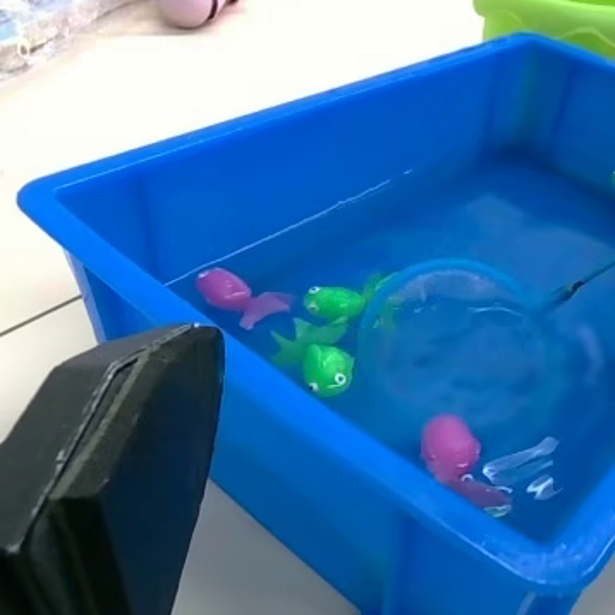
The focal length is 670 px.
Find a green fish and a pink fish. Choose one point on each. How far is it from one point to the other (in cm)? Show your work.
Green fish: at (327, 366), depth ≈ 23.6 cm
Pink fish: at (224, 289), depth ≈ 25.5 cm
Difference in the image plane ≈ 5.1 cm
Depth difference = 25.5 - 23.6 = 1.9 cm
Straight-line distance = √(difference in the image plane² + depth difference²) = √(5.1² + 1.9²) = 5.4 cm
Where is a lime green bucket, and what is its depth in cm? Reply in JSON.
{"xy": [602, 12], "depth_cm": 38.7}
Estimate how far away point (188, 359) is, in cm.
8.1
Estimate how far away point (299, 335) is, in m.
0.257
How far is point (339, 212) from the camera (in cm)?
30.2
